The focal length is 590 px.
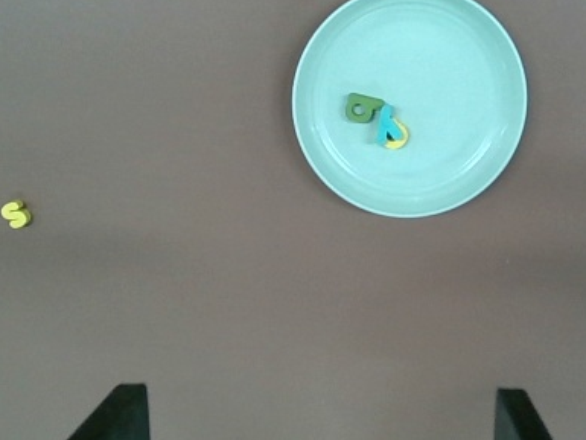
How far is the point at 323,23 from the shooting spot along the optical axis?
19.61 inches

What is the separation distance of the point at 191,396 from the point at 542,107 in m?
0.46

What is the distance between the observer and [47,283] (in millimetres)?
615

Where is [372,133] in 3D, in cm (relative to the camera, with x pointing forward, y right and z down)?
(51.8, 7.1, -7.7)

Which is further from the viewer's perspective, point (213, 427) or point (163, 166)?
point (213, 427)

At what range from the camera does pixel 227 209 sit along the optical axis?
1.853ft

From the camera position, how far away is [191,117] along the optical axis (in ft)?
1.77

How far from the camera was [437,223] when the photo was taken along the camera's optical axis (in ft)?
1.78

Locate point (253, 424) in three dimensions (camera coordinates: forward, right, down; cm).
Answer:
(64.4, -4.0, 21.5)

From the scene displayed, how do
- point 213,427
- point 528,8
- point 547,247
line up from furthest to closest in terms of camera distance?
point 213,427 → point 547,247 → point 528,8

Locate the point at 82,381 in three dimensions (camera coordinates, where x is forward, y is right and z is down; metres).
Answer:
(0.650, -0.215, 0.166)

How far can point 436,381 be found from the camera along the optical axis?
60.0 centimetres

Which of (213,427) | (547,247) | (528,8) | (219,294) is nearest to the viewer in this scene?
(528,8)

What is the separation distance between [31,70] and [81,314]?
0.24 metres

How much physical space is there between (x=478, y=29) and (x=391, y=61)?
0.08 m

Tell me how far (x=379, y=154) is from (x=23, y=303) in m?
0.39

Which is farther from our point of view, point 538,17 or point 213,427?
point 213,427

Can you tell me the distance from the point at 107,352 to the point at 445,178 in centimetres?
38.4

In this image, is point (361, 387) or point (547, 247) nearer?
point (547, 247)

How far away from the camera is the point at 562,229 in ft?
1.74

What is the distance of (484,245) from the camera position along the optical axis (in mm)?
545

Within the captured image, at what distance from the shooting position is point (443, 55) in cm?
48.7

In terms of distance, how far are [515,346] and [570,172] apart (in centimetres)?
18.4
